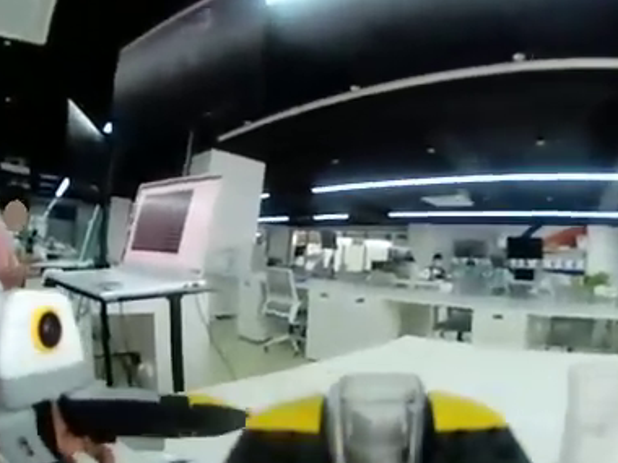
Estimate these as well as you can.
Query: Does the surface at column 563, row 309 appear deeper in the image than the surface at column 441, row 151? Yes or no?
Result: No.
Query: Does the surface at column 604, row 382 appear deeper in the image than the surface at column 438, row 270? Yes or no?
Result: No.
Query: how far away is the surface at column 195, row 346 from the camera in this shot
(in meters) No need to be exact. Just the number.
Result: 2.0
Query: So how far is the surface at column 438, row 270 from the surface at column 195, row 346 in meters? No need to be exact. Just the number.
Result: 3.8
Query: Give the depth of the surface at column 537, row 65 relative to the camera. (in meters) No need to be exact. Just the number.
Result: 2.0
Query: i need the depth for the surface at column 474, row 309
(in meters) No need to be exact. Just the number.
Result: 2.2
